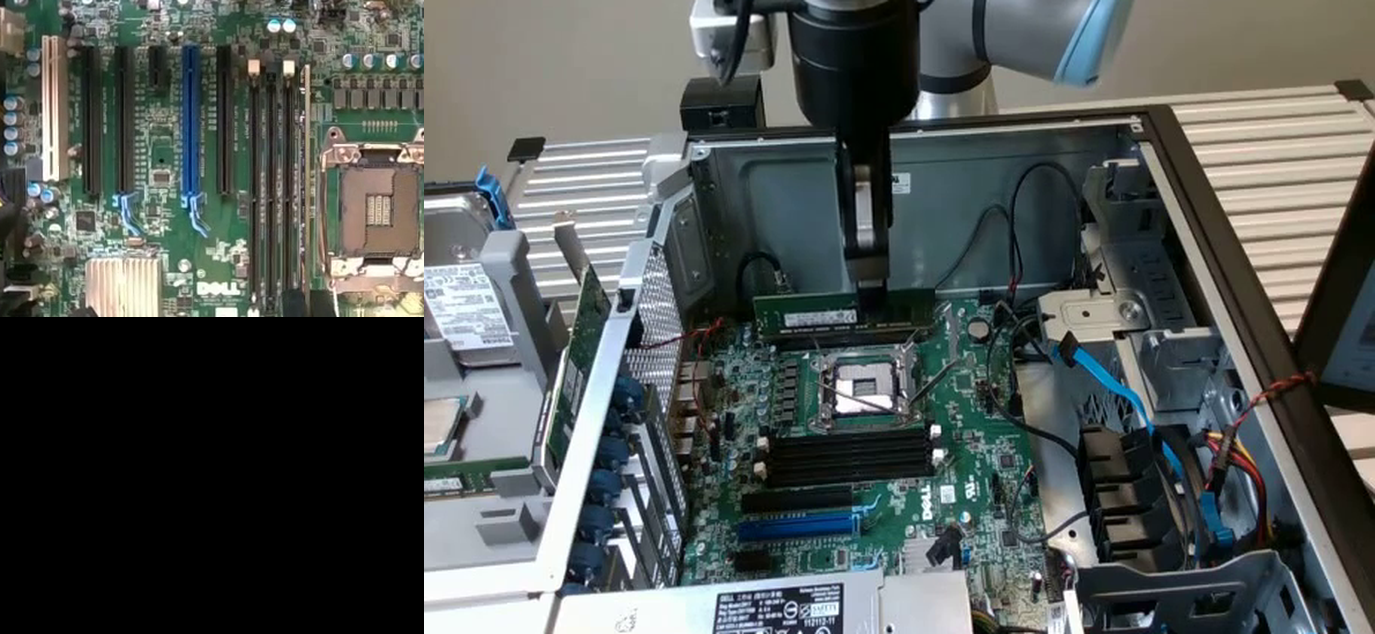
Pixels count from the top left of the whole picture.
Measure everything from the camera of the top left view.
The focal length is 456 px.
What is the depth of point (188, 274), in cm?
28.5
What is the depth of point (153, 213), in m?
0.28
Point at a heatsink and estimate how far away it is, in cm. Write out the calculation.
Pixel: (121, 290)
Edge pixels: (86, 293), (161, 293)
Apparent size = 161 - 86 = 75 px
True size ≈ 4.6 cm
Distance from the camera = focal length × true size / apparent size = 456 × 4.6 / 75 = 28.0 cm
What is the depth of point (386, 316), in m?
0.29
